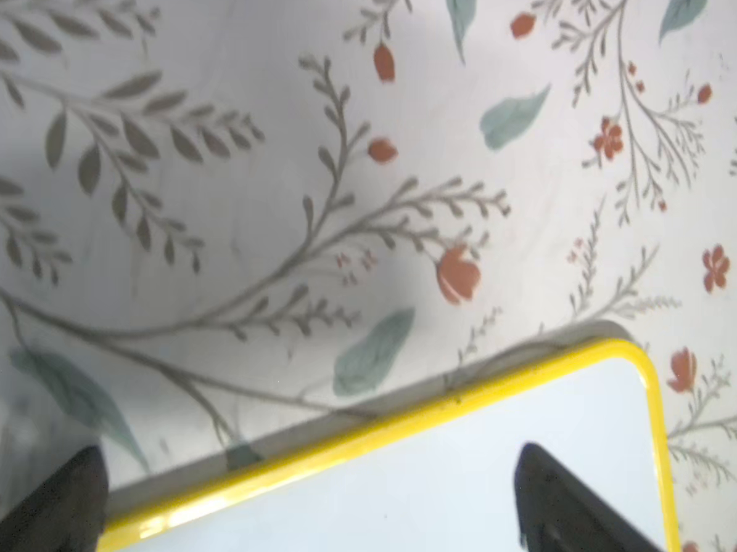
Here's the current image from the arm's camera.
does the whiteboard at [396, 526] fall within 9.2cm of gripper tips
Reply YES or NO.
YES.
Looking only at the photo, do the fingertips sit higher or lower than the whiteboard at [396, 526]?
Higher.
